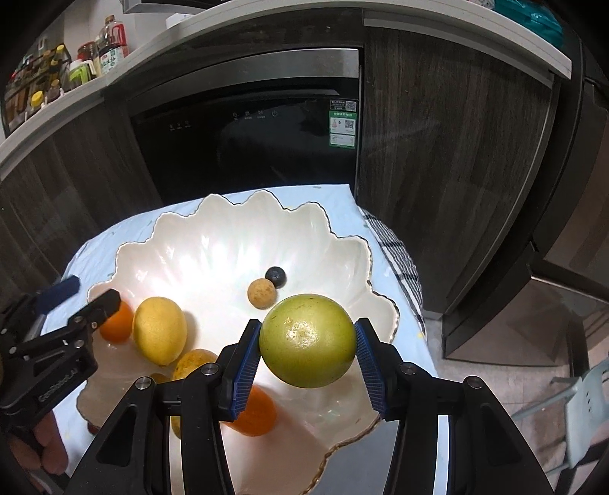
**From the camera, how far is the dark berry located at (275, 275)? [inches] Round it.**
Looks like 9 in.

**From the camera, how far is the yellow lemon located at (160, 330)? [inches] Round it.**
Looks like 6 in.

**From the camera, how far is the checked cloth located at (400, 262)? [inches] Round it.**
Looks like 10 in.

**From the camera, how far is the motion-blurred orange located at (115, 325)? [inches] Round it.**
Looks like 6 in.

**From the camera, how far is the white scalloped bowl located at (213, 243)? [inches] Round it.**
Looks like 10 in.

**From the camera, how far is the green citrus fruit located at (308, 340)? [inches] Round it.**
Looks like 4 in.

